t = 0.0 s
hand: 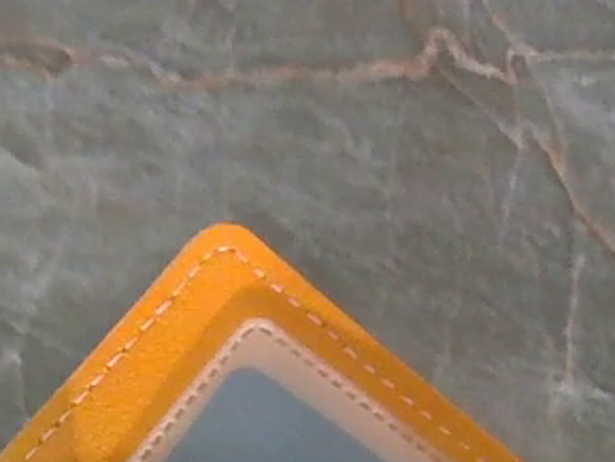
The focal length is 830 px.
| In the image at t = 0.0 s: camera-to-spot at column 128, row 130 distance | 12.0 centimetres |
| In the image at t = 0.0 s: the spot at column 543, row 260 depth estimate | 11.7 centimetres |
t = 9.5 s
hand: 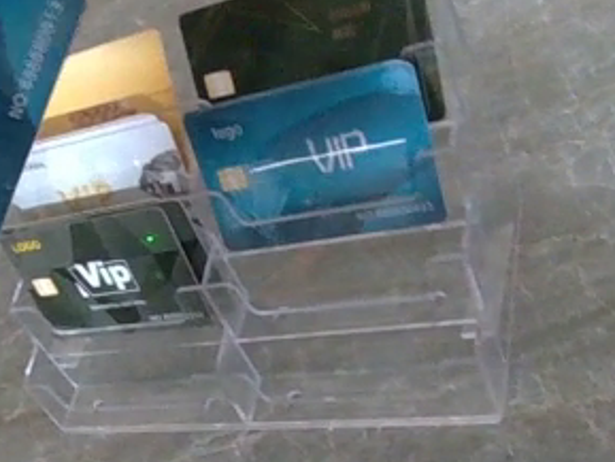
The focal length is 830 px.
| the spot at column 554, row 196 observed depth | 33.0 centimetres |
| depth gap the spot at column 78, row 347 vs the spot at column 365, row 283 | 4.9 centimetres |
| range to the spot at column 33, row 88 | 17.8 centimetres |
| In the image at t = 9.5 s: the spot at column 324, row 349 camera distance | 32.6 centimetres |
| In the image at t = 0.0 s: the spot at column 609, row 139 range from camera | 12.4 centimetres |
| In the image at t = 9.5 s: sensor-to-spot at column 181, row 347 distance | 35.6 centimetres |
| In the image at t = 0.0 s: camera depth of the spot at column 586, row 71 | 12.8 centimetres |
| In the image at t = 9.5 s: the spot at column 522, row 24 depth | 40.7 centimetres |
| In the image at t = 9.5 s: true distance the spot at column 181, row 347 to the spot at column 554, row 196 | 16.5 centimetres |
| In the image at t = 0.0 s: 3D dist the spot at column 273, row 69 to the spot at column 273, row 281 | 3.2 centimetres |
